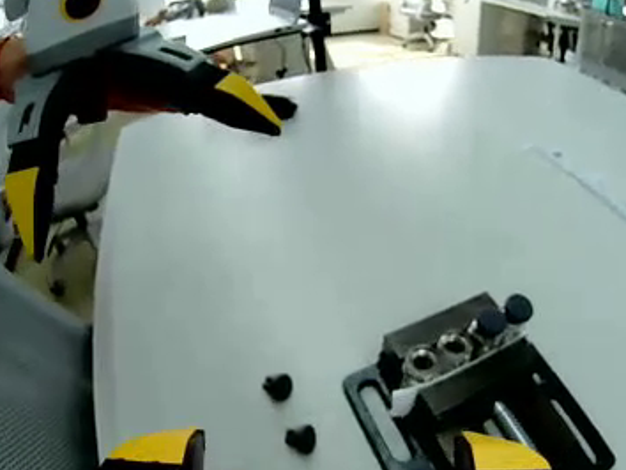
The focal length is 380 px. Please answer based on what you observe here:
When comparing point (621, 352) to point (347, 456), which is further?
point (621, 352)

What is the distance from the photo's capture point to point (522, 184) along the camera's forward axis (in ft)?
1.285

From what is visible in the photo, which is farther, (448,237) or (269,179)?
(269,179)

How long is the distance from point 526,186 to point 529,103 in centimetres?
32.3

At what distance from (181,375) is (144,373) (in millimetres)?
32

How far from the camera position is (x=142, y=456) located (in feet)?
0.259

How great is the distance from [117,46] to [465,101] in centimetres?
56.3

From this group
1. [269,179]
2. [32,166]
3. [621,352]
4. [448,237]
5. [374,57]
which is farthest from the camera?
[374,57]

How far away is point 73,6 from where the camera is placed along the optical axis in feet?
0.512

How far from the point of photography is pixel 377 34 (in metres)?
4.454

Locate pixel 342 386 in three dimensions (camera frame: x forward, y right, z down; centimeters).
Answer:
(23.3, 1.9, 9.9)

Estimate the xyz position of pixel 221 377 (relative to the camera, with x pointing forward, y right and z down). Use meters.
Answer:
(0.245, -0.064, 0.099)

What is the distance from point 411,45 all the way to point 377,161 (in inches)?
170.68

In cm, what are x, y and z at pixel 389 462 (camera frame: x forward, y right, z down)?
(18.5, 4.4, 13.0)

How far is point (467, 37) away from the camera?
11.096 feet

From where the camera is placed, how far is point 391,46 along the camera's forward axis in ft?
13.012

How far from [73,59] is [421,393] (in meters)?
0.287

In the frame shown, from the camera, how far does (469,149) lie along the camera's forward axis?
0.460 m

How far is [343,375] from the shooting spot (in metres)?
0.240

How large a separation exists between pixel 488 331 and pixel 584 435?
11.3cm

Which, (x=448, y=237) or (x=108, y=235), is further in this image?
(x=108, y=235)

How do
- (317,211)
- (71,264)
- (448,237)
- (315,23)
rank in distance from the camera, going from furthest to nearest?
(71,264)
(315,23)
(317,211)
(448,237)

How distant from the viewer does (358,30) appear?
4388 millimetres
